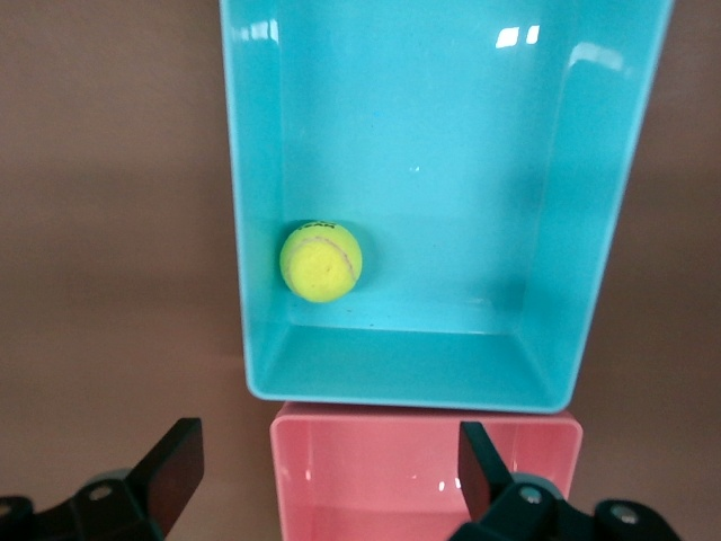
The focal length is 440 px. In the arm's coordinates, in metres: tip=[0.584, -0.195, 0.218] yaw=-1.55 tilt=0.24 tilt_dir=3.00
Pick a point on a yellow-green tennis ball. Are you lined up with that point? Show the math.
Yellow-green tennis ball: pixel (321, 263)
Going straight down, the gripper lands at: (355, 268)
Offset right in the image ≈ -0.024 m
Offset up in the image ≈ 0.007 m
Image right, in the arm's axes = (cos(yaw), sin(yaw)) = (cos(-1.55), sin(-1.55)) = (0.021, -1.000)
Image up, in the arm's axes = (-sin(yaw), cos(yaw)) = (1.000, 0.021)
Move = offset right * image right + offset up * image up = -0.024 * (0.021, -1.000) + 0.007 * (1.000, 0.021) = (0.006, 0.024) m
New position = tip + move = (0.584, -0.195) + (0.006, 0.024) = (0.590, -0.171) m
Distance to move = sqrt(0.006^2 + 0.024^2) = 0.025 m
Lined up (within 0.02 m)? 0.025 >= 0.02, so no
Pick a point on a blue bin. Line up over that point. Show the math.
Blue bin: pixel (597, 225)
Going straight down, the gripper lands at: (355, 268)
Offset right in the image ≈ 0.158 m
Offset up in the image ≈ 0.043 m
Image right, in the arm's axes = (cos(yaw), sin(yaw)) = (cos(-1.55), sin(-1.55)) = (0.021, -1.000)
Image up, in the arm's axes = (-sin(yaw), cos(yaw)) = (1.000, 0.021)
Move = offset right * image right + offset up * image up = 0.158 * (0.021, -1.000) + 0.043 * (1.000, 0.021) = (0.046, -0.157) m
New position = tip + move = (0.584, -0.195) + (0.046, -0.157) = (0.630, -0.352) m
Distance to move = sqrt(0.046^2 + (-0.157)^2) = 0.164 m
Already lined up (within 0.02 m)? 0.164 >= 0.02, so no
